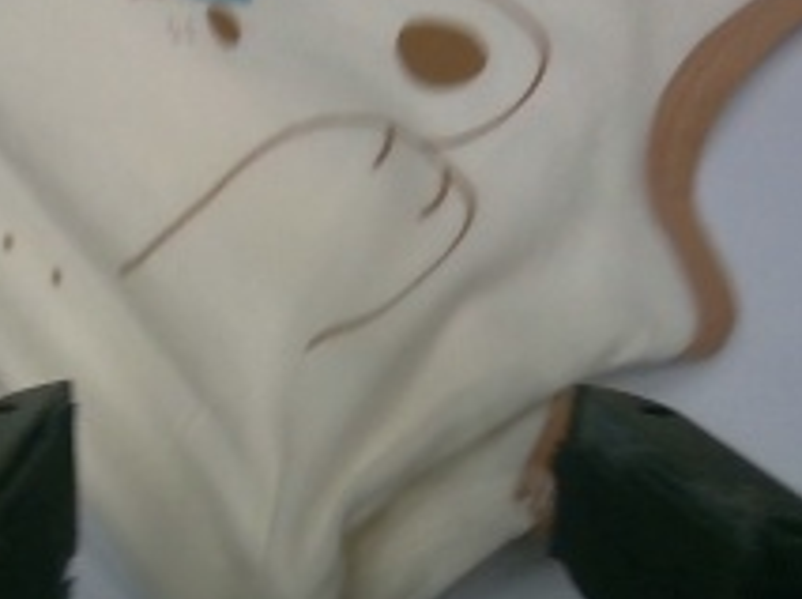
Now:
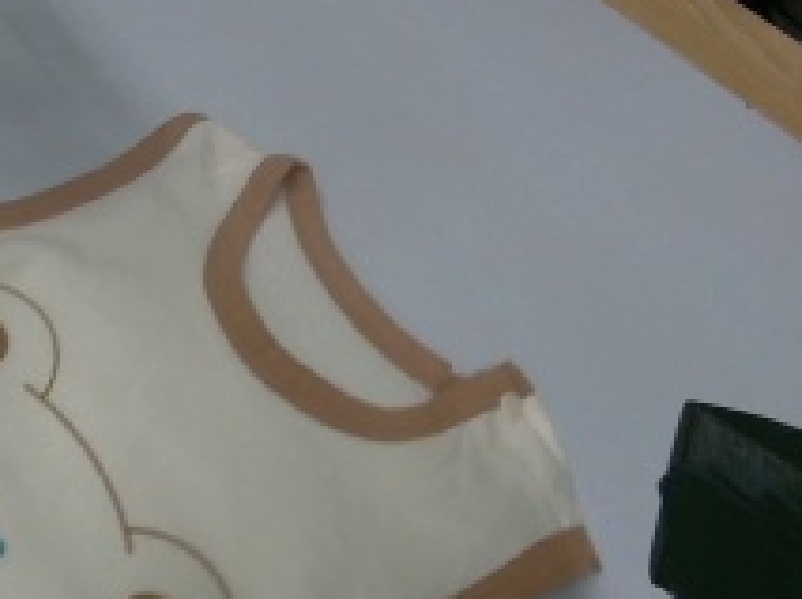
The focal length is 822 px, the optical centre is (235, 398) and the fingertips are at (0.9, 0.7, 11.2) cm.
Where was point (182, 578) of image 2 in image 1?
[459, 3]
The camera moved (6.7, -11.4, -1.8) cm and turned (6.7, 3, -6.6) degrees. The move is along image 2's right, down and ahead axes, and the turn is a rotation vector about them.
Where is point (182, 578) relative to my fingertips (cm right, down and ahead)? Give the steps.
In image 1: (459, 3)
Lens distortion: small
Without the rotation = (459, 3) rotated by (-6.7, -3, 6.6) degrees = (440, 144)
Shift in y = 144 - 578 = -434 px
Pixels from centre = 144 - 398 = -254 px
Depth = (focal length * move down - pixels from centre * move ahead) / shift = (822 * (-11.4) - (-254) * (-1.8)) / (-434) = (-9370.8 - 457.2) / (-434) = -9828 / (-434) = 22.6 cm
Right of the camera = (x - centre x) * depth / focal length = (182 - 235) * 22.6 / 822 = -1.5 cm
Down from the camera = (y - centre y) * depth / focal length = (578 - 398) * 22.6 / 822 = 4.9 cm
Offset = (right, down, depth) - fingertips = (-1.5, 4.9, 22.6) - (0.9, 0.7, 11.2) = (-2.4, 4.2, 11.4) cm
If I closed now, would that point be between the fingertips? no
